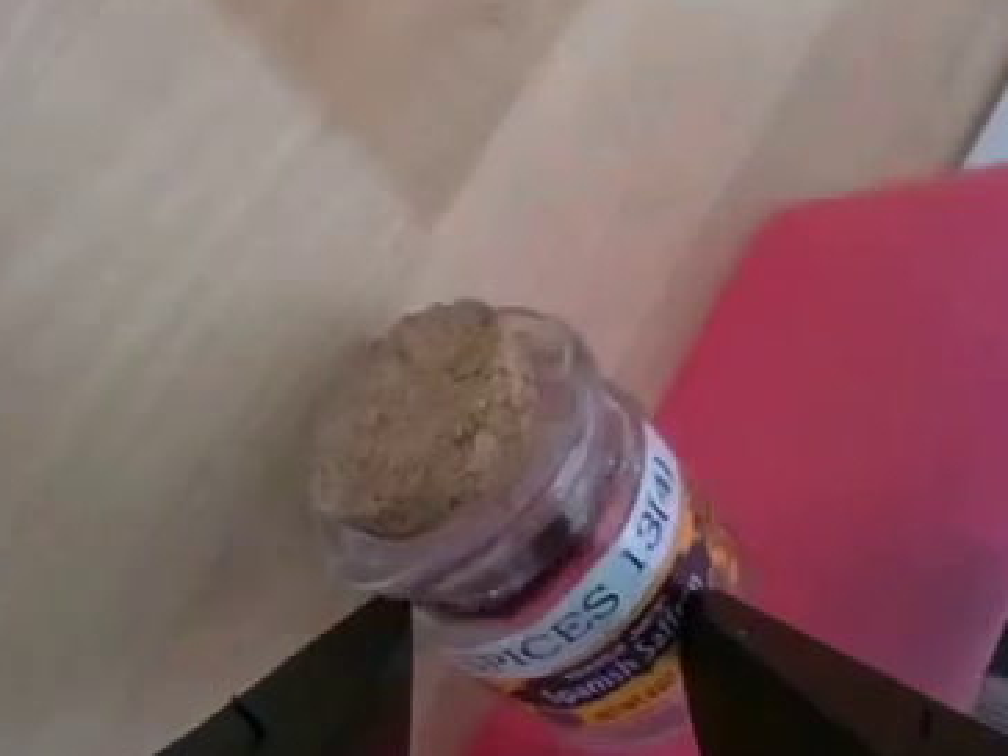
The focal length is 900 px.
Sliding the red tray at (898, 444) straight sideways out of the frame, which way is the longer trip, right or left?
left
Is the red tray at (898, 444) most distant from the left or right edge of the photo?
left
